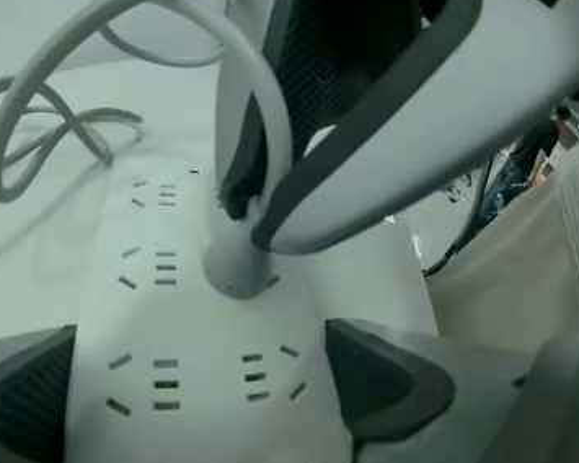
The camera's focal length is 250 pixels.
If I'm looking through this camera, how far away is point (168, 330)?
[A] 0.079 m
[B] 0.145 m
Answer: A
I want to know how far the white slotted plastic power strip at (173, 295) is from the camera.
[A] 0.042 m
[B] 0.021 m
[C] 0.010 m
[D] 0.087 m
Answer: D
Looking at this photo, would you say point (214, 279) is nearer to the camera than point (421, 310)?
[A] Yes
[B] No
Answer: A
